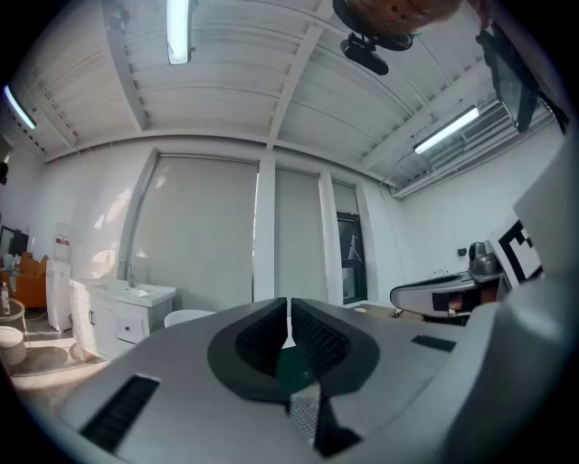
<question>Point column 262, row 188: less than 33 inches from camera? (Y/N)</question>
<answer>N</answer>
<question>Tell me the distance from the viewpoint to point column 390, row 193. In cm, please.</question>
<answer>266.8 centimeters</answer>
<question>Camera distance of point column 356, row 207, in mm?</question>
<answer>2406 millimeters</answer>
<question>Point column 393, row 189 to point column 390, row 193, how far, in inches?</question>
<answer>5.2 inches</answer>
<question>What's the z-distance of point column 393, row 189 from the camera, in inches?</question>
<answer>103.7 inches</answer>
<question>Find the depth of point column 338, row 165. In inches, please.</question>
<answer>86.5 inches</answer>
